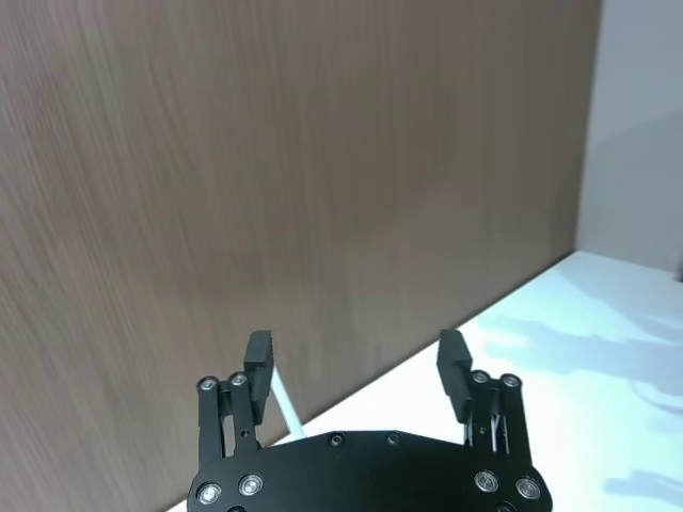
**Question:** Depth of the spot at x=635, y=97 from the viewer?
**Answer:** 60.2 centimeters.

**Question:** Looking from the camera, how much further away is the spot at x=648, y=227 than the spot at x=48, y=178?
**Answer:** 39.6 centimeters.

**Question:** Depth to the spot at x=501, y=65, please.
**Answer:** 50.2 centimeters.

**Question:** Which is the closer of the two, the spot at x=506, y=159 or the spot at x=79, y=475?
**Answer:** The spot at x=79, y=475.

